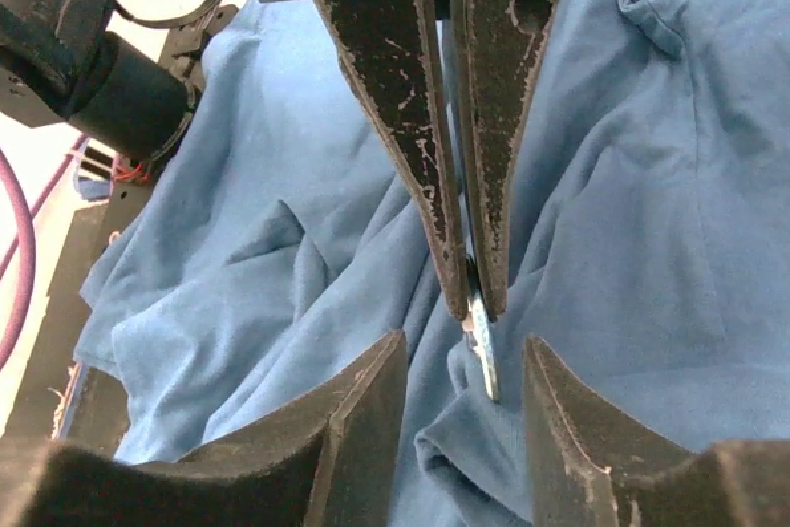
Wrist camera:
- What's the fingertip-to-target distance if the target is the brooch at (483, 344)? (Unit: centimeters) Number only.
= 0.6
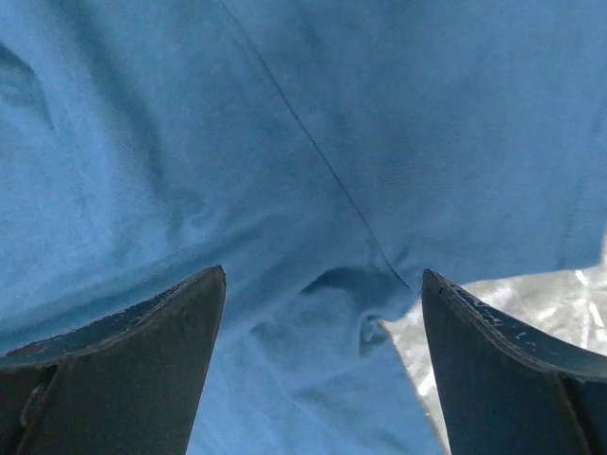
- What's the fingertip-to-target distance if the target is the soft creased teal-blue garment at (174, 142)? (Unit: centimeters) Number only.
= 8.2
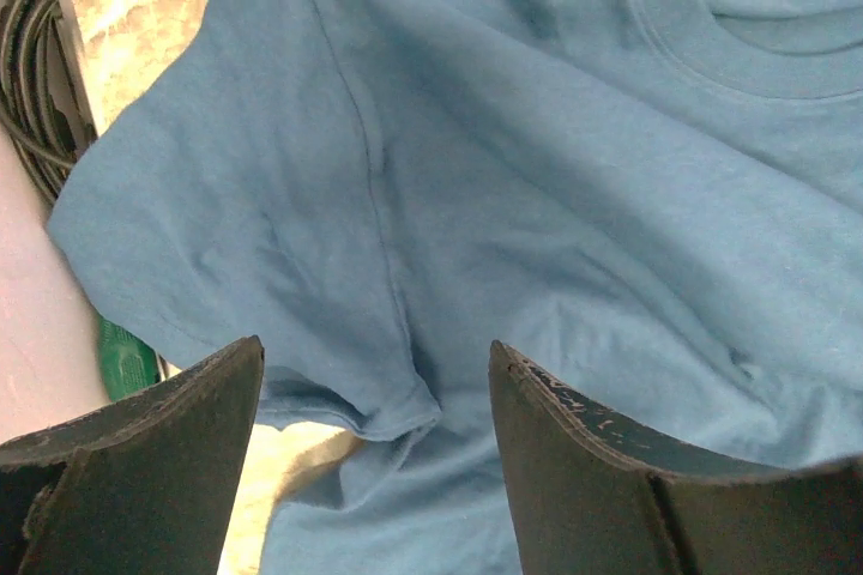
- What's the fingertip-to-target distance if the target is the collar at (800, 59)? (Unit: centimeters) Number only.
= 23.2
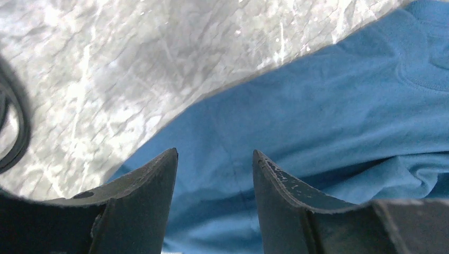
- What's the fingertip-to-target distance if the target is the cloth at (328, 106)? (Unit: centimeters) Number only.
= 11.5
